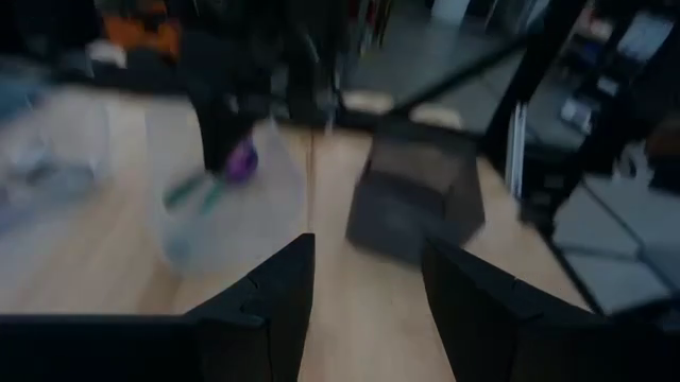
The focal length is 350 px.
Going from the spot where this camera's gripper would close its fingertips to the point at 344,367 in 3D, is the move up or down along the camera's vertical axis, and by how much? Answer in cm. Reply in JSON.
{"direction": "down", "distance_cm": 12.5}

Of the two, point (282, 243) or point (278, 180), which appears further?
point (278, 180)

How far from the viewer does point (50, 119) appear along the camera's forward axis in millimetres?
453

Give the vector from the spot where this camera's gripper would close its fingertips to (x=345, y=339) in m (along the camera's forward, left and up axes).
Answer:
(0.196, 0.007, -0.109)

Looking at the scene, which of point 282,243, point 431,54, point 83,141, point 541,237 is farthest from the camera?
point 431,54

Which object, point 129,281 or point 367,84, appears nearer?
point 129,281

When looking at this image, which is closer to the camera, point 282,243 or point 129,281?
point 129,281

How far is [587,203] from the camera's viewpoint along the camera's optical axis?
8.529 feet

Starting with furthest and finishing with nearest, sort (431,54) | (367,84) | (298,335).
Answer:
(431,54), (367,84), (298,335)

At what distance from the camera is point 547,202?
723 millimetres

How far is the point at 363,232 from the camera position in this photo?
0.375 metres

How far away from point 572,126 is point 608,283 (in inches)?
89.13

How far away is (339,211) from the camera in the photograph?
0.441m

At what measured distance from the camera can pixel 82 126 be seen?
17.98 inches

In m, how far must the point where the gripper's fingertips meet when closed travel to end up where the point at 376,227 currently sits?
0.256

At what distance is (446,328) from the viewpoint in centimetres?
8.7

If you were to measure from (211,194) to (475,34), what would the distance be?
5918 millimetres

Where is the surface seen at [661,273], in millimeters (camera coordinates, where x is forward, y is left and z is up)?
(2063, -1931, -475)

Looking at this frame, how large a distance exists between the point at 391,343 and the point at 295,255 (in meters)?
0.261

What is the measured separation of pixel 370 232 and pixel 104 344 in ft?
1.121

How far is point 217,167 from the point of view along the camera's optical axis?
33.3cm

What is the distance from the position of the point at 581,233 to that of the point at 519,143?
2.105 m

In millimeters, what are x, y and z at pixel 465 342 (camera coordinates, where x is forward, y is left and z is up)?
(78, -28, -33)

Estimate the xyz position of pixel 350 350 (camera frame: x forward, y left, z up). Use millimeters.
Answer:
(299, -7, -136)

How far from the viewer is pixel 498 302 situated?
0.065 meters

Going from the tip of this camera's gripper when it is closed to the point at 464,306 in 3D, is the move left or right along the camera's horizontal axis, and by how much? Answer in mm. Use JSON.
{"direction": "right", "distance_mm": 18}

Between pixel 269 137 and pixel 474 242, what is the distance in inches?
13.41
